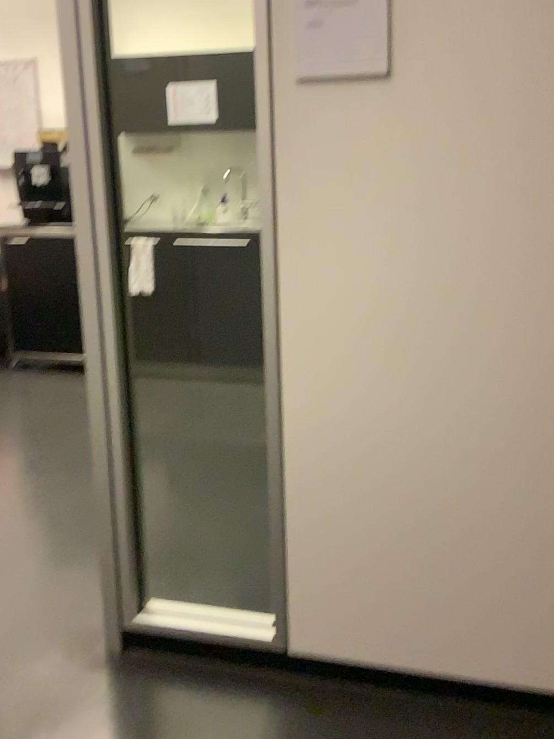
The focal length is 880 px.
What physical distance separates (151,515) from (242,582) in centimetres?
61

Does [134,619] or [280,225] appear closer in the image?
[280,225]

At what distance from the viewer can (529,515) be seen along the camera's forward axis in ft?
6.60

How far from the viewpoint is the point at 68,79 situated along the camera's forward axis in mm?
2075

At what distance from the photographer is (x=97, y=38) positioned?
6.80 ft

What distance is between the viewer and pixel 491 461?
2.01 meters

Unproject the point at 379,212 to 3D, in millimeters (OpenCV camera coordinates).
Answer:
(229, -348, 1947)

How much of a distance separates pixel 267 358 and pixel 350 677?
85 cm

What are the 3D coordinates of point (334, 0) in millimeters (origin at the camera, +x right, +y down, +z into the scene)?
(122, -790, 1859)

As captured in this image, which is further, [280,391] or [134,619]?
[134,619]

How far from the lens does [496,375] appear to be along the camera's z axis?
195cm

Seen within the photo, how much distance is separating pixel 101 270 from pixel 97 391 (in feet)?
1.06

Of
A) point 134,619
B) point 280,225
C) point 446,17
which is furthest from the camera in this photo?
point 134,619

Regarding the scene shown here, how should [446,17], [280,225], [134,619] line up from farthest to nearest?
[134,619] > [280,225] > [446,17]

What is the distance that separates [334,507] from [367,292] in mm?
540

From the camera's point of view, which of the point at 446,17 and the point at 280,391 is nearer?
the point at 446,17

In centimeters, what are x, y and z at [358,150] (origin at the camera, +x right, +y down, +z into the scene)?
(18, -48, 193)

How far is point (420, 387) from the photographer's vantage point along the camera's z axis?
79.3 inches

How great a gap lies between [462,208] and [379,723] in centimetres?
122

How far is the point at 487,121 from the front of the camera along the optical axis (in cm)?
183

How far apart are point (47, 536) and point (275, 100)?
1.92 meters

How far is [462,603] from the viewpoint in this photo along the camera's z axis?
2120 mm

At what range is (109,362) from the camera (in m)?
2.26
